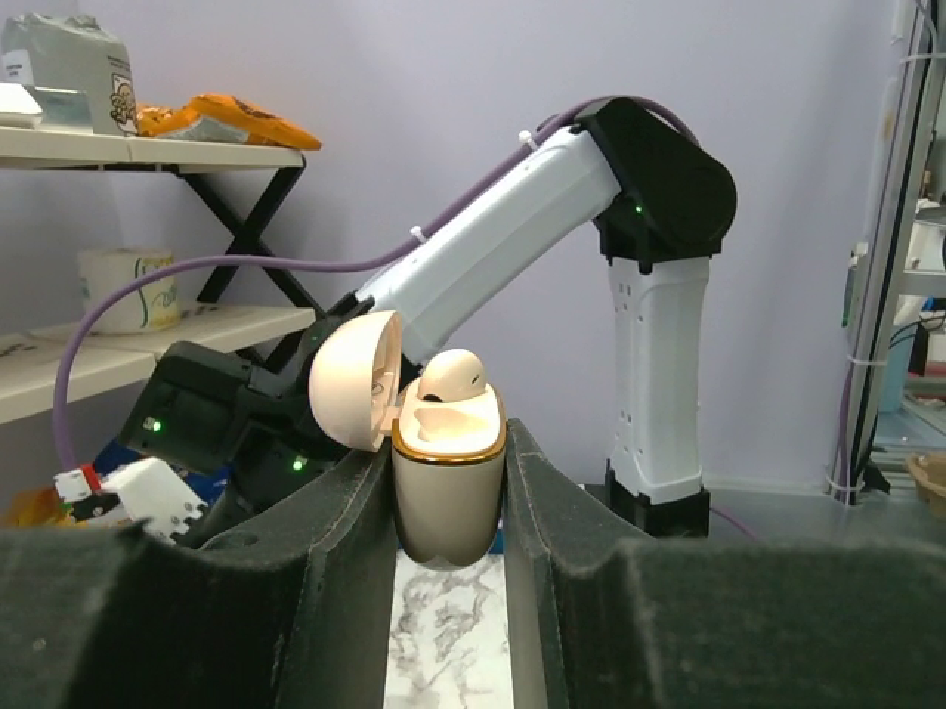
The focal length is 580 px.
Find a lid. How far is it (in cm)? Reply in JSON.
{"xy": [356, 365], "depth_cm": 11.5}
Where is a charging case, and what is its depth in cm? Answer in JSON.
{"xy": [448, 446], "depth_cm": 11.4}
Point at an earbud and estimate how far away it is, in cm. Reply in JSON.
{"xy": [454, 375], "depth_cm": 12.7}
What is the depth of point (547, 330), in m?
0.801
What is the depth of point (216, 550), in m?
0.068
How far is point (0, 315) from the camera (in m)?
0.695
